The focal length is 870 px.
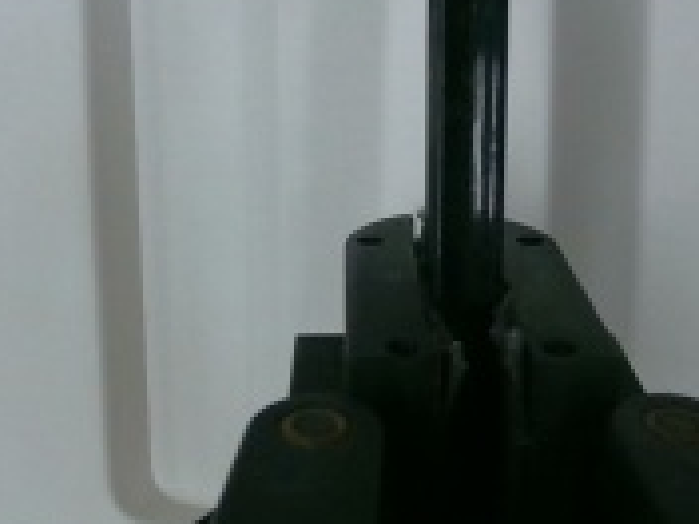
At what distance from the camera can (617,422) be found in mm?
72

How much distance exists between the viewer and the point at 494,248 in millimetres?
90

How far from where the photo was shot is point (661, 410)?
74 millimetres

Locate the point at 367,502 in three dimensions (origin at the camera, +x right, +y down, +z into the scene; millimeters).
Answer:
(1, 18, 64)

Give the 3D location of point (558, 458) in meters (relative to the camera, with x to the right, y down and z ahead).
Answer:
(0.019, 0.017, 0.077)

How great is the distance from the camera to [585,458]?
77mm

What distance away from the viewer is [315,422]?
0.074m

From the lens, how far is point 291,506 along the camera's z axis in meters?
0.064

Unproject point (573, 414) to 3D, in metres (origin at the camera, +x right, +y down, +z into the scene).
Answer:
(0.020, 0.013, 0.076)

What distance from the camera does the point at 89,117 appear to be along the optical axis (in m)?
0.195

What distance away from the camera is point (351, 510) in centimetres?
6.3

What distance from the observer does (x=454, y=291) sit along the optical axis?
0.091m
